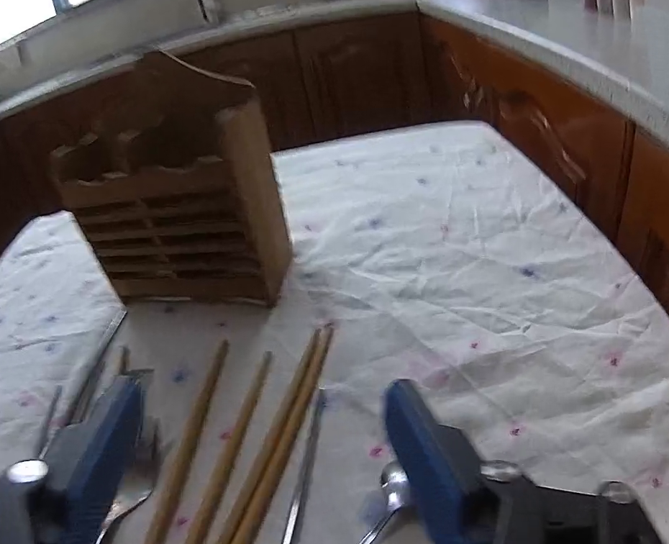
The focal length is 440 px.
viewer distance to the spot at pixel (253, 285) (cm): 30.4
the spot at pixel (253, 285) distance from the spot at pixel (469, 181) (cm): 23.1
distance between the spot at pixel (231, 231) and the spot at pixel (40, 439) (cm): 19.3
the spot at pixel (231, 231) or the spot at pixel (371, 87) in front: spot at pixel (231, 231)
